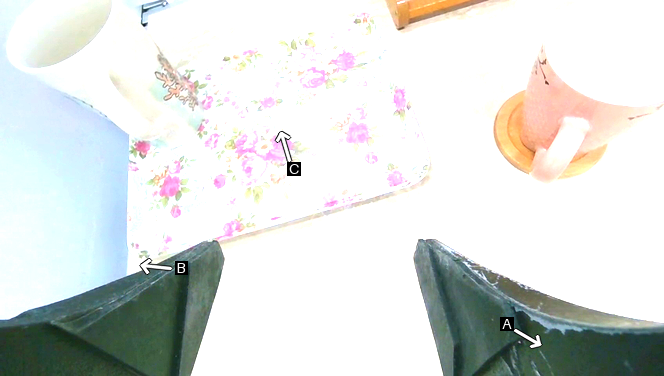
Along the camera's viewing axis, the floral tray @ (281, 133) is 35 centimeters out.
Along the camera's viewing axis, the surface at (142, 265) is 33 centimeters out.
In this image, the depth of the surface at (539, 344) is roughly 6 centimeters.
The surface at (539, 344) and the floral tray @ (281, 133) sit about 31 centimeters from each other.
